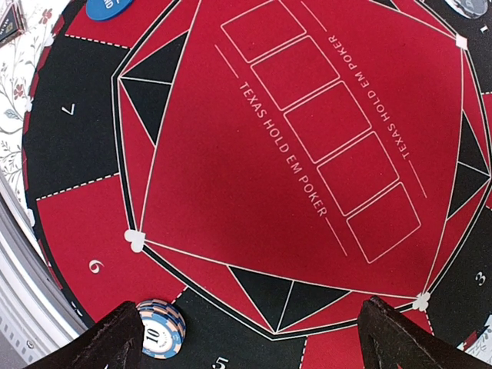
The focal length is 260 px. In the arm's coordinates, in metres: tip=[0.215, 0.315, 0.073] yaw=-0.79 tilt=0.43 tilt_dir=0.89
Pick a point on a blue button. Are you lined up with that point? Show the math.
Blue button: pixel (98, 11)
Spot straight below the gripper: (255, 266)
Offset right in the image ≈ -0.118 m
Offset up in the image ≈ 0.190 m
Image right, in the arm's axes = (cos(yaw), sin(yaw)) = (cos(-0.79), sin(-0.79)) = (0.704, -0.710)
Image up, in the arm's axes = (-sin(yaw), cos(yaw)) = (0.710, 0.704)
Move = offset right × image right + offset up × image up = -0.118 × (0.704, -0.710) + 0.190 × (0.710, 0.704) = (0.052, 0.218) m
New position = tip + move = (0.215, 0.315) + (0.052, 0.218) = (0.267, 0.533) m
Distance to move = √(0.052² + 0.218²) = 0.224 m
Lined up (within 0.02 m)? 0.224 ≥ 0.02, so no
